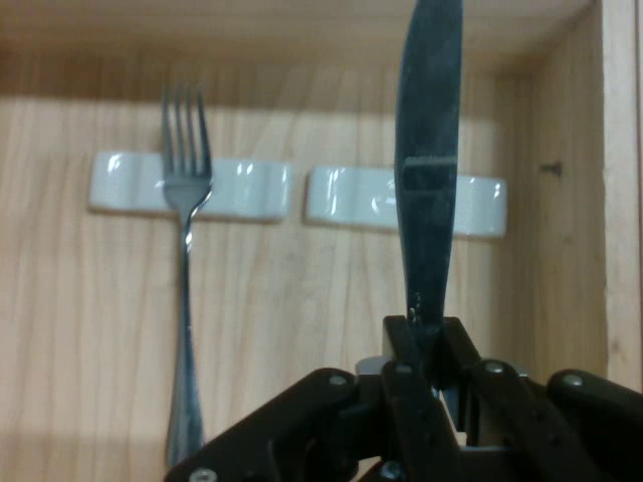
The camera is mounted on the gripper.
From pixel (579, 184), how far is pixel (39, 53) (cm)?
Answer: 29.9
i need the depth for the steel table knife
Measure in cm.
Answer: 16.4
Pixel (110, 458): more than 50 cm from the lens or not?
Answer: no
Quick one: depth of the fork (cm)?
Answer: 33.1
